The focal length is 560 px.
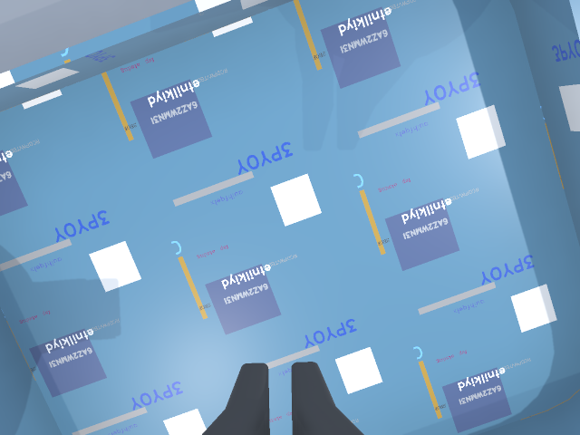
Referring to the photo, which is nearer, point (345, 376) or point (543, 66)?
point (543, 66)

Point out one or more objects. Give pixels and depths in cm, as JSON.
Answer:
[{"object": "tray", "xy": [291, 225], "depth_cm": 22.3}]

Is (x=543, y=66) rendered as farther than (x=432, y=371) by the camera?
No

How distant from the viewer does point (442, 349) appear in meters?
0.234

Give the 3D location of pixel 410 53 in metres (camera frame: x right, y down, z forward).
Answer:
(0.046, -0.063, 0.213)

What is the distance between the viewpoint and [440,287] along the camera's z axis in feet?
0.753

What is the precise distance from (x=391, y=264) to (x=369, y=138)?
0.171ft

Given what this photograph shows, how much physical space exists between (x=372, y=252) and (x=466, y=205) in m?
0.042

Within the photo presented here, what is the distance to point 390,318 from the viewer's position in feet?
0.758

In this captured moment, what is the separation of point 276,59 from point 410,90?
53 mm

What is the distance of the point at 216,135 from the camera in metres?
0.216

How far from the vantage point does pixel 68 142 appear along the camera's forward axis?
0.703ft

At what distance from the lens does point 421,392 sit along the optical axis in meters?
0.237

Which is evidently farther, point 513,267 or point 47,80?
point 513,267

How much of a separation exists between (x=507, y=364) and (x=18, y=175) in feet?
0.703

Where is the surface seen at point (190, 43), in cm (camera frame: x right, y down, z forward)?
(-3.7, -6.6, 20.9)

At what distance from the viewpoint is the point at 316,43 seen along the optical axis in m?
0.211

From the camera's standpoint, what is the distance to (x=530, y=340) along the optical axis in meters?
0.235
